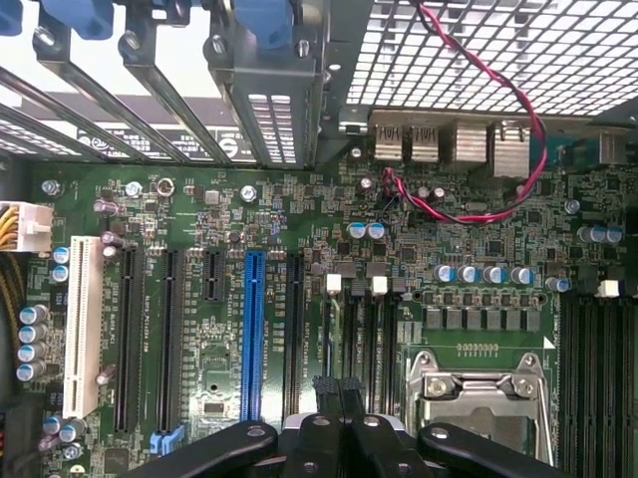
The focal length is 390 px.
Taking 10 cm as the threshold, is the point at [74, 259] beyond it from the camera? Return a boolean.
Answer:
true
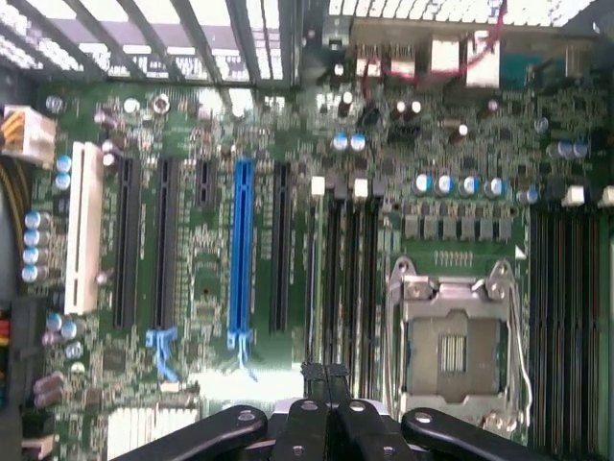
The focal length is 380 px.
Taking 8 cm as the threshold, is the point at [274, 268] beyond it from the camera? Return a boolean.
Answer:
true
